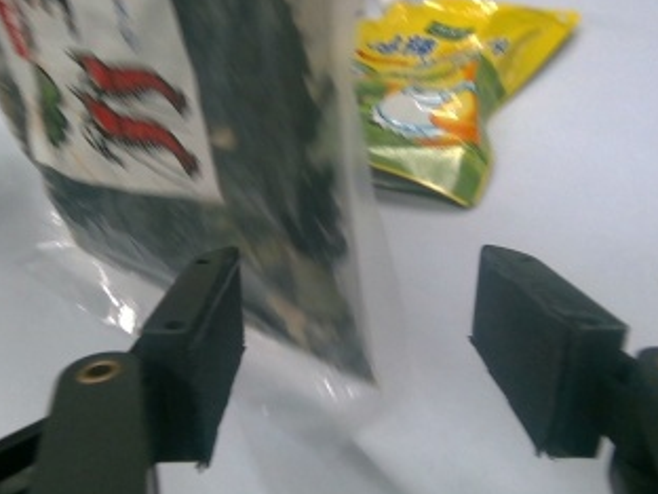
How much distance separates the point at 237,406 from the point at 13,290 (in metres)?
0.15

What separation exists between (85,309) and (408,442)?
16.3 centimetres

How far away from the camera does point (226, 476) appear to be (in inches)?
6.10

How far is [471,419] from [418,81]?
0.593 ft

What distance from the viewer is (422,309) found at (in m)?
0.18

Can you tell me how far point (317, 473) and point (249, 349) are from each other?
5.7 cm

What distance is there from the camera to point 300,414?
165 mm

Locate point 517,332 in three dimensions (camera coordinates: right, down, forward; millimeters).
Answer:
(34, 16, 84)

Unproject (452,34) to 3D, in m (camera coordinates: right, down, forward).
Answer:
(0.083, -0.144, 0.311)

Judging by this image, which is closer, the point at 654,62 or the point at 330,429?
the point at 330,429

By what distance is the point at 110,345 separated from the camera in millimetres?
202

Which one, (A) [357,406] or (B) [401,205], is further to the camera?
(B) [401,205]

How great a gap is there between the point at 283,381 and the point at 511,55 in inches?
8.71

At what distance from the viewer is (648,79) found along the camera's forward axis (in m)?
0.26

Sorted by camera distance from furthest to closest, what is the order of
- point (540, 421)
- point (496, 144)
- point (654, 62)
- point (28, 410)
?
point (654, 62) > point (496, 144) > point (28, 410) > point (540, 421)

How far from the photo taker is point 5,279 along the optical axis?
0.804ft

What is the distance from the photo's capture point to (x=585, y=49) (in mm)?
294

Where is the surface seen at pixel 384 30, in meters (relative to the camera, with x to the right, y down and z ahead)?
(0.040, -0.157, 0.332)

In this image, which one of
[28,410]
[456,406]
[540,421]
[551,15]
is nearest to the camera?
[540,421]

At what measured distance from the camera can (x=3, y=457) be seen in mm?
60

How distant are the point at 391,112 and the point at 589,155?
100 millimetres

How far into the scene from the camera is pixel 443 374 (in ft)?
0.54
